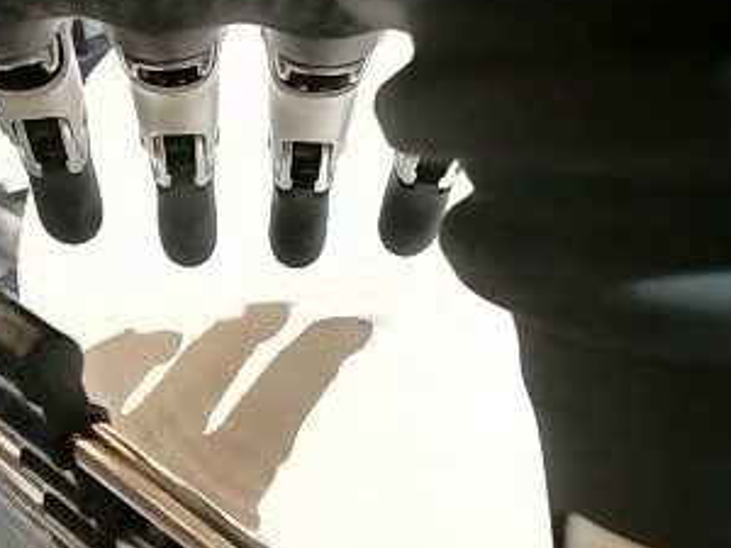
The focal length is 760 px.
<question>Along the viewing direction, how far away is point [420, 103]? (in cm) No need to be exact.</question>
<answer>7 centimeters</answer>
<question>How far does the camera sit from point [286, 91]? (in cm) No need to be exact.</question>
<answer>15 centimeters</answer>
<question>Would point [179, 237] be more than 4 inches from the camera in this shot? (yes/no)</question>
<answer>yes</answer>
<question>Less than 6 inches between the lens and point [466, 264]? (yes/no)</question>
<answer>yes</answer>
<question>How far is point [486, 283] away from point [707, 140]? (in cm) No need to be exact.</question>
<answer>2 centimeters</answer>
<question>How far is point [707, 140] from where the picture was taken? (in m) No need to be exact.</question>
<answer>0.05 meters</answer>
